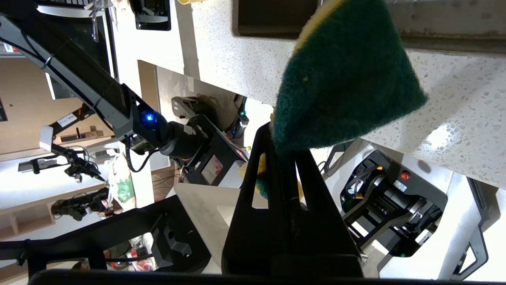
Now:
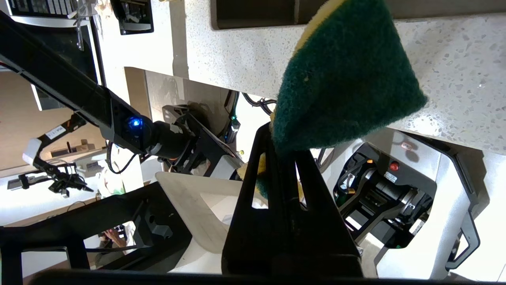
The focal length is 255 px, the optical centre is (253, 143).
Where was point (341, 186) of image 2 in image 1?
[349, 190]
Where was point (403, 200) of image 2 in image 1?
[411, 209]
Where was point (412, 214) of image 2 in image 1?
[419, 223]
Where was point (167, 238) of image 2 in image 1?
[186, 255]
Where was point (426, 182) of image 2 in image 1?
[436, 194]
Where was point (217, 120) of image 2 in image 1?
[225, 115]
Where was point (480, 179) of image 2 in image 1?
[492, 194]
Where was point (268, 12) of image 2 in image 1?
[289, 18]
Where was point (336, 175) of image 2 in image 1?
[344, 179]
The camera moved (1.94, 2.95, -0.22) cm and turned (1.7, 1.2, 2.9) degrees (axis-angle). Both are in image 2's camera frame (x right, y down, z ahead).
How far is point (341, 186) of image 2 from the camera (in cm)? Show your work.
Same point in image 1: (349, 190)
Lens distortion: small
With the camera's turn undone = (349, 190) rotated by (-1.7, -1.2, -2.9) degrees = (346, 193)
Disparity in y = 193 - 186 = 7 px, too small to triangulate
Depth by eye: about 107.4 cm
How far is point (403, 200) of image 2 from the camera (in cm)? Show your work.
Same point in image 1: (411, 209)
Lens distortion: small
With the camera's turn undone = (411, 209) rotated by (-1.7, -1.2, -2.9) degrees = (408, 208)
Disparity in y = 208 - 200 = 8 px, too small to triangulate
Depth by eye: about 90.6 cm
